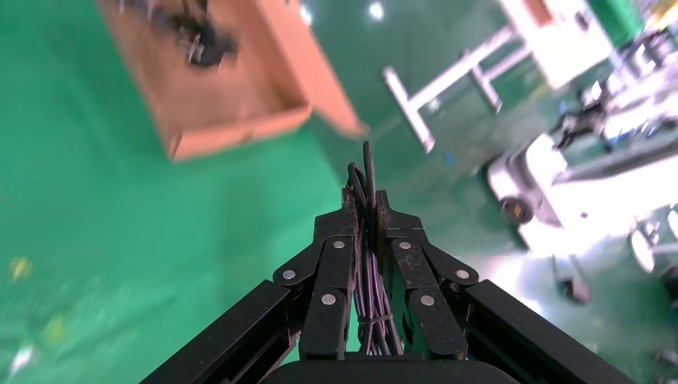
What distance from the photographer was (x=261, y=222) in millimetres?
447

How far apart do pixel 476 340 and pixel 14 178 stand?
40.6 centimetres

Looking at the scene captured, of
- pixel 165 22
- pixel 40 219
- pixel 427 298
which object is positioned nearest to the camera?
pixel 427 298

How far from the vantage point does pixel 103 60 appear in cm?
40.2

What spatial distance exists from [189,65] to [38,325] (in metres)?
0.338

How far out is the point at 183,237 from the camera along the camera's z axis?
0.384 m

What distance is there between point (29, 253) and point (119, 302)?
0.085 m

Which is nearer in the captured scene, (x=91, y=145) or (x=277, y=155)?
(x=91, y=145)

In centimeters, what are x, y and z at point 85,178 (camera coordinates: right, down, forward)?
(-25.8, -1.8, 35.0)

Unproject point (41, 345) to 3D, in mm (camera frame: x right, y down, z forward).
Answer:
(-247, 123, 285)

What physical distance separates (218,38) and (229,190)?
189mm

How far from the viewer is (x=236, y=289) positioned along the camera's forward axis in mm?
394

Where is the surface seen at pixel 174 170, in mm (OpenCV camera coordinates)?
(-195, -30, 406)

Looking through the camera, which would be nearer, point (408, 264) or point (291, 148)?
point (408, 264)

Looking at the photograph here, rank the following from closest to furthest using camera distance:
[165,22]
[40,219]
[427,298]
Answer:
[427,298], [40,219], [165,22]

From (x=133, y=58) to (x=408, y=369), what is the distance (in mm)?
475

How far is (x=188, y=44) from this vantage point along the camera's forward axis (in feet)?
1.415

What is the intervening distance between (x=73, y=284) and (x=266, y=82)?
0.363 meters

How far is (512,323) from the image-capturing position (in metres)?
0.082

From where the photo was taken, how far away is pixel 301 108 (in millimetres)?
523

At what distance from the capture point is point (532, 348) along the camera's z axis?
77 mm

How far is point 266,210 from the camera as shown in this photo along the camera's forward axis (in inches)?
17.99
